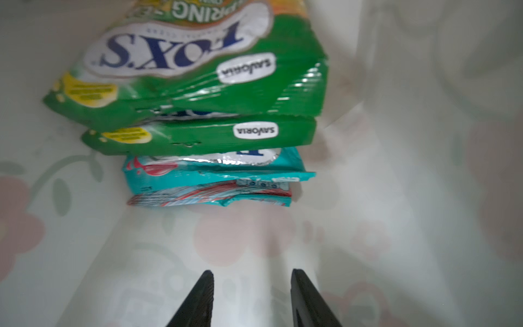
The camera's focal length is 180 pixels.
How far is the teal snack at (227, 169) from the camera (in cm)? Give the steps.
True size: about 14.4 cm
Opposite edges: (125, 175), (303, 165)
Size in pixels = sqrt((303 - 125)^2 + (175 - 165)^2) = 178 px
Distance = focal length * true size / size in pixels = 180 * 14.4 / 178 = 14.6 cm
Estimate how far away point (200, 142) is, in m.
0.12
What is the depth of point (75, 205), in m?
0.12
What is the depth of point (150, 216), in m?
0.16
